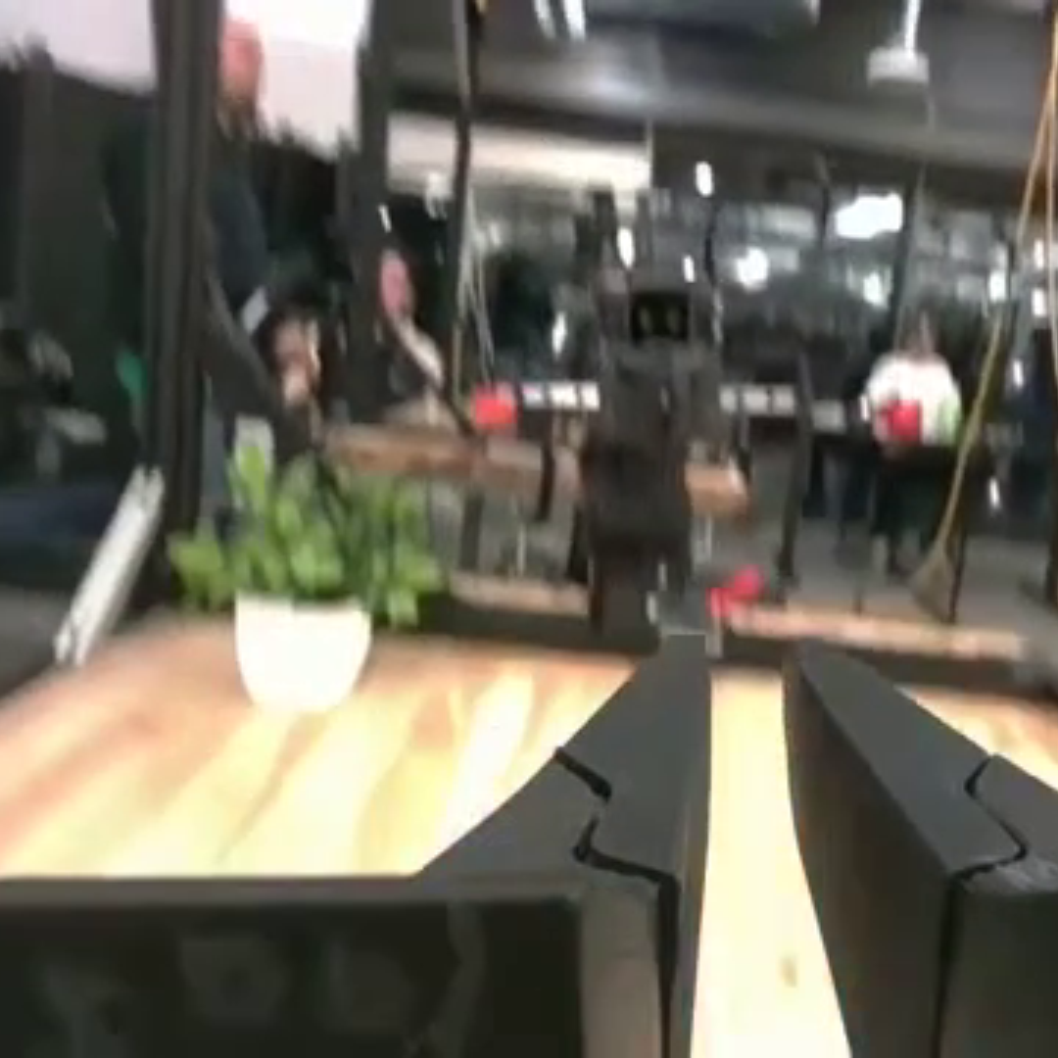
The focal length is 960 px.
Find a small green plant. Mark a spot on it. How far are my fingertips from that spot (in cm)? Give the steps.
Where the fingertips would meet: at (766, 685), depth ≈ 10.9 cm
Small green plant: at (318, 542), depth ≈ 56.3 cm
Forward = object depth - fingertip depth = 56.3 - 10.9 = 45.4 cm
Right of the fingertips ≈ -21.9 cm
Down from the fingertips ≈ -0.7 cm
Straight-line distance = √(forward² + right² + down²) = √(45.4² + (-21.9)² + (-0.7)²) = 50.4 cm
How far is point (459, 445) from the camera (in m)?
1.80
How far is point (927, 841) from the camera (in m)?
0.06
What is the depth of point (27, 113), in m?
3.27
